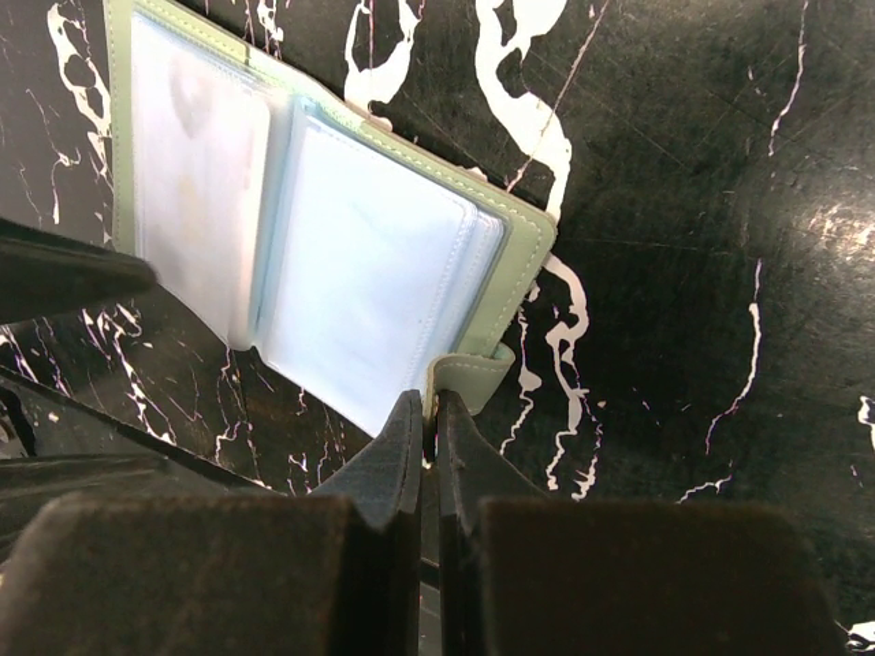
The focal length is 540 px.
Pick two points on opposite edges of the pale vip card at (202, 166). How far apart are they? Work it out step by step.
Physical size ≈ 9.6 cm
Endpoints: (200, 50), (205, 323)
Size in the image = √((205 − 200)² + (323 − 50)²) = 273 px
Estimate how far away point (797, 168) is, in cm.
10.6
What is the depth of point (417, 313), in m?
0.15
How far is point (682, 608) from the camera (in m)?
0.03
